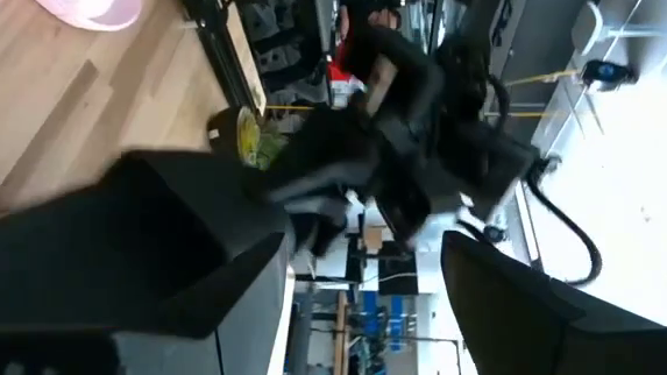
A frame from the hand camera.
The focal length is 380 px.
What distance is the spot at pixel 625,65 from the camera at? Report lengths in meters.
Roughly 3.173 m
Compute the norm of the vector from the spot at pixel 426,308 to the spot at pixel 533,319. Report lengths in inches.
Roughly 183.0 in
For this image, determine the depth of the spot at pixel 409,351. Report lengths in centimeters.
Roughly 425.0 cm
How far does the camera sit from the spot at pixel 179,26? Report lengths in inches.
Roughly 21.1 in
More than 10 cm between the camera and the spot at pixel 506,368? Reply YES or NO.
NO
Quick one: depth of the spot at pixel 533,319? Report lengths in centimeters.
Roughly 6.6 cm
